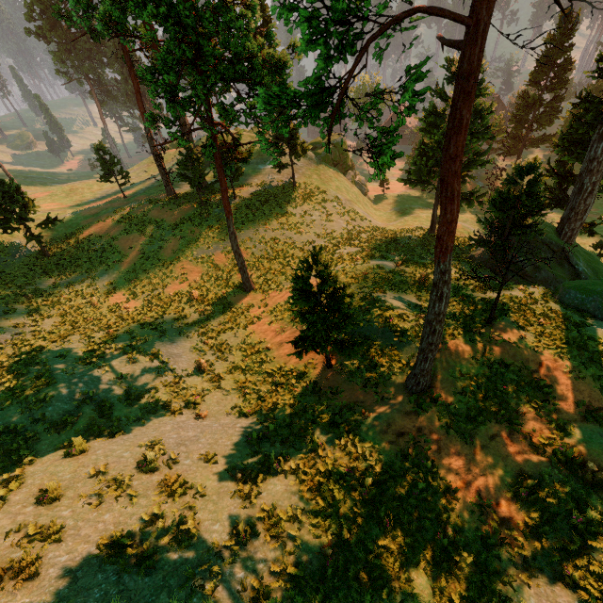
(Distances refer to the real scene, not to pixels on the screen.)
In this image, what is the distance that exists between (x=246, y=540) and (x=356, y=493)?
3.22m

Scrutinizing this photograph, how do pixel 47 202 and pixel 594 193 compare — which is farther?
pixel 47 202

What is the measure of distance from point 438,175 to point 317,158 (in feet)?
61.2

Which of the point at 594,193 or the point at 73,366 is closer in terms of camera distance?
the point at 73,366

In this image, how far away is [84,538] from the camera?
698 cm

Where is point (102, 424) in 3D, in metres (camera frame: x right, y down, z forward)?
(-7.69, 4.75, 11.64)

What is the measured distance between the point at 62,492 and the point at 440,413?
1179 centimetres

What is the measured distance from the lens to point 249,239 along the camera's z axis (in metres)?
27.7

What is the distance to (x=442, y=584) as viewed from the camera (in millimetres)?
7102

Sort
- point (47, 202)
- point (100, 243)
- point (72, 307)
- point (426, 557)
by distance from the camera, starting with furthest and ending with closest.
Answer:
point (47, 202) > point (100, 243) > point (72, 307) > point (426, 557)

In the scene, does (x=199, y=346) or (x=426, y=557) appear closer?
(x=426, y=557)

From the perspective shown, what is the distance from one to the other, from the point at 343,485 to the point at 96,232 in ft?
109

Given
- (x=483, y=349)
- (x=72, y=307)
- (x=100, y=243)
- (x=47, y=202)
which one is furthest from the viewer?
(x=47, y=202)

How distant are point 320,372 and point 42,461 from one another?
1027cm

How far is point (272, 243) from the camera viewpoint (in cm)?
2773

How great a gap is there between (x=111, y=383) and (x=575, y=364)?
19.7m

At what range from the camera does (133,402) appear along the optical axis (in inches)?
518

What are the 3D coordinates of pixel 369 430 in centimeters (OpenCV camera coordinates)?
(242, 457, 1070)

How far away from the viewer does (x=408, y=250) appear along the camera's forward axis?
2645cm

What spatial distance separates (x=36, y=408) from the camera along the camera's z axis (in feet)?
38.3

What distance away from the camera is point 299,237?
28828 mm

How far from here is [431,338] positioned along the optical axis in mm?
9742

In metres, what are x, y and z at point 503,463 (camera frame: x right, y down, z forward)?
(6.34, 5.07, 9.45)
